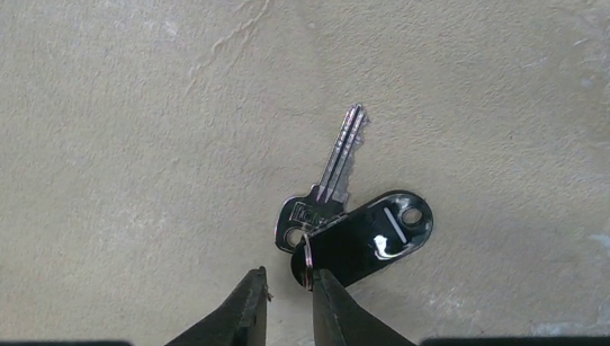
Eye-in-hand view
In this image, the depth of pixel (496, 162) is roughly 15 cm.
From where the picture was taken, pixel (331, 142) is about 15 cm away.
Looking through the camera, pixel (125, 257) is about 17 cm away.
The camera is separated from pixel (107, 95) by 16 cm.
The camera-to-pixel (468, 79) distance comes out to 15 cm.
